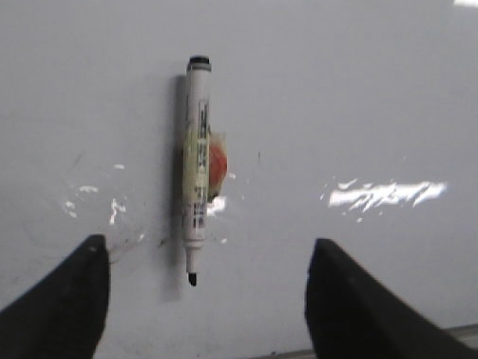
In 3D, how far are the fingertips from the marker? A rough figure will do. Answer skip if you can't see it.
About 158 mm.
